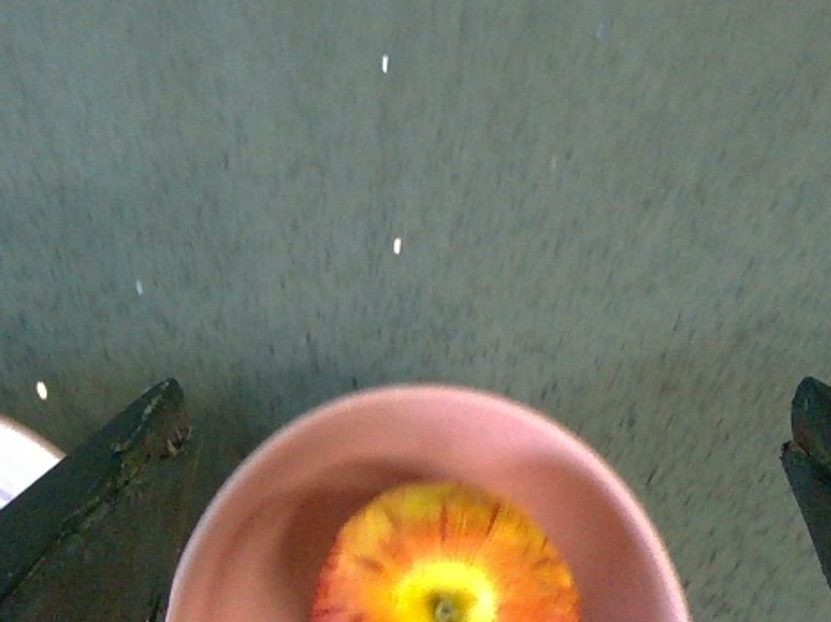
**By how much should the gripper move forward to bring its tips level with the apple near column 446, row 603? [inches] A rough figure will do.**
1 inch.

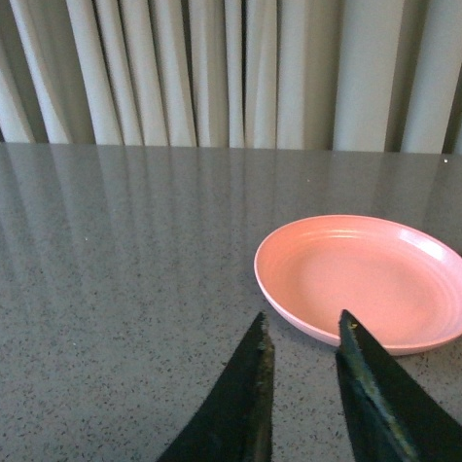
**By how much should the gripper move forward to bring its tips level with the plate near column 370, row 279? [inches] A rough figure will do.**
9 inches.

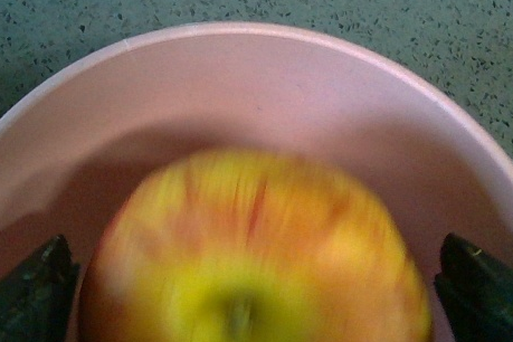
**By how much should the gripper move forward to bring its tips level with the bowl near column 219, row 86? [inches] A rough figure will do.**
1 inch.

